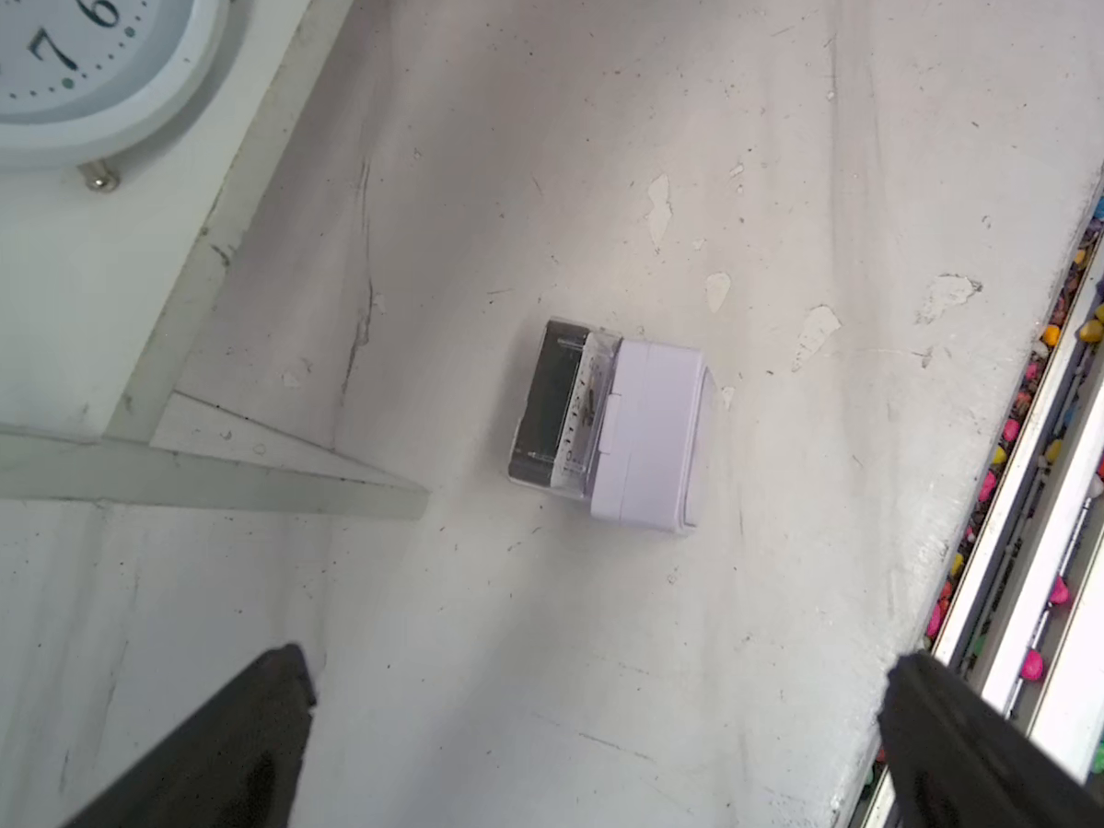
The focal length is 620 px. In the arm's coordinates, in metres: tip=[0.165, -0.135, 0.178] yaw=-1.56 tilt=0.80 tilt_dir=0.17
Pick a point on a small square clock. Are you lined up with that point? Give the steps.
Small square clock: pixel (610, 428)
Spot straight below the gripper: (676, 604)
Offset right in the image ≈ -0.016 m
Offset up in the image ≈ 0.057 m
Image right, in the arm's axes = (cos(yaw), sin(yaw)) = (cos(-1.56), sin(-1.56)) = (0.011, -1.000)
Image up, in the arm's axes = (-sin(yaw), cos(yaw)) = (1.000, 0.011)
Move = offset right * image right + offset up * image up = -0.016 * (0.011, -1.000) + 0.057 * (1.000, 0.011) = (0.057, 0.017) m
Target = tip + move = (0.165, -0.135) + (0.057, 0.017) = (0.222, -0.118) m
Distance to move = sqrt(0.057^2 + 0.017^2) = 0.059 m
Lined up (within 0.02 m)? 0.059 >= 0.02, so no
